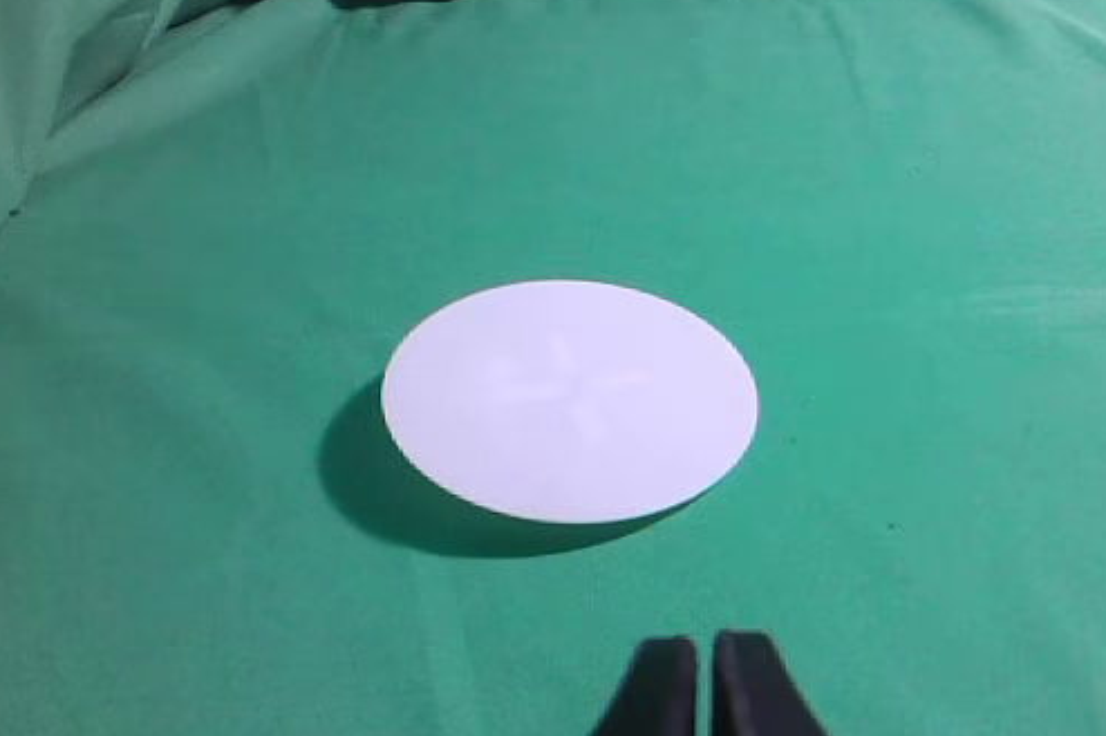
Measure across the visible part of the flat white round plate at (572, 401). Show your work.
Real size ≈ 11.6 cm
Endpoints: (381, 401), (760, 401)
Size in pixels = 760 - 381 = 379 px
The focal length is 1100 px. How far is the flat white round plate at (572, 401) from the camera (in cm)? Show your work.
Distance = focal length · real size / size in pixels = 1100 · 11.6 / 379 = 33.7 cm
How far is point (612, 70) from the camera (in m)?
0.565
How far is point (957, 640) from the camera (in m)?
0.274
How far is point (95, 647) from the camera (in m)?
0.280
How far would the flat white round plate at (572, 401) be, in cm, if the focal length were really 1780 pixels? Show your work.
Distance = focal length · real size / size in pixels = 1780 · 11.6 / 379 = 54.5 cm
